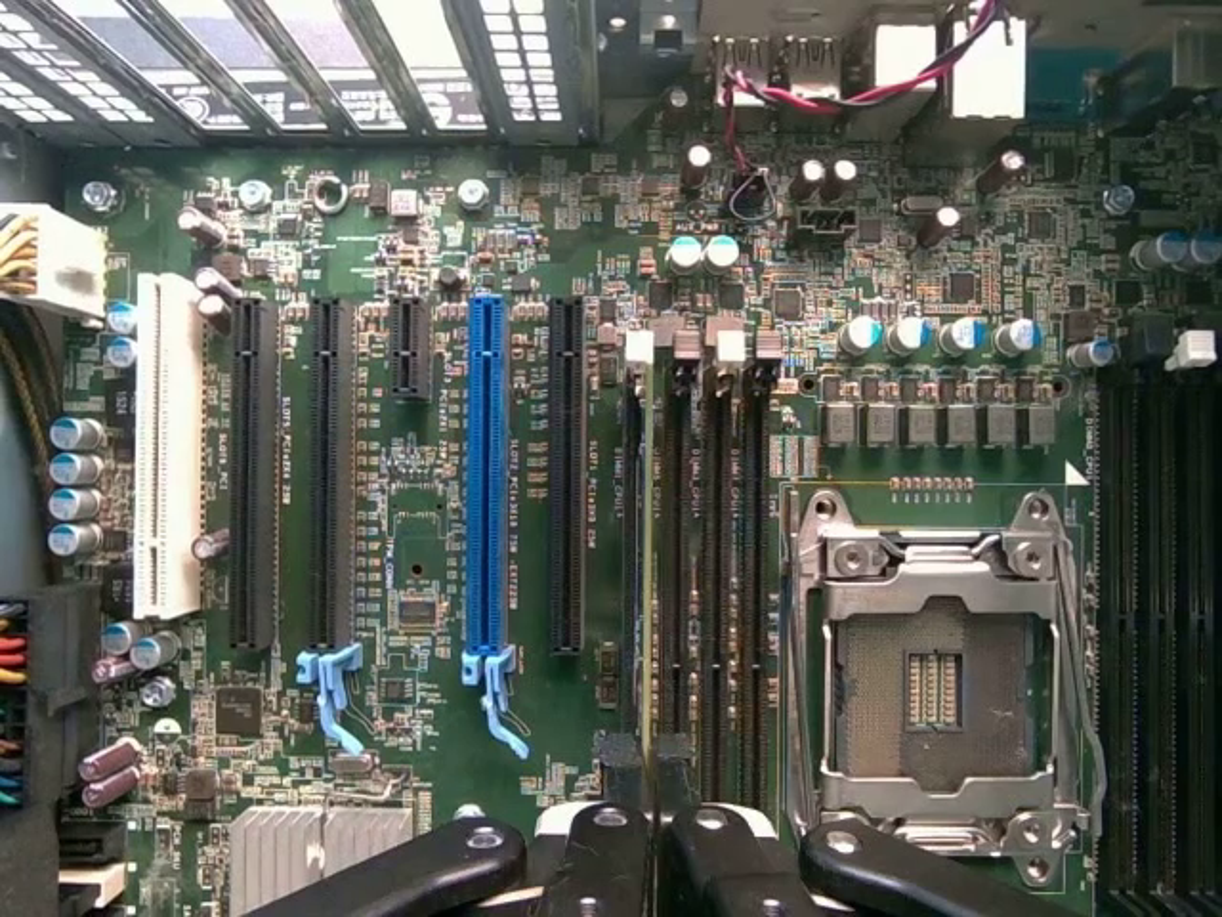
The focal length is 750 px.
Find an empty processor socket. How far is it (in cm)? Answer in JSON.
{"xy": [938, 669], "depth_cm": 19.4}
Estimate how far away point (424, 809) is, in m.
0.20
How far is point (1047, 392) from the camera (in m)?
0.20
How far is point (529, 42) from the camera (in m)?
0.15
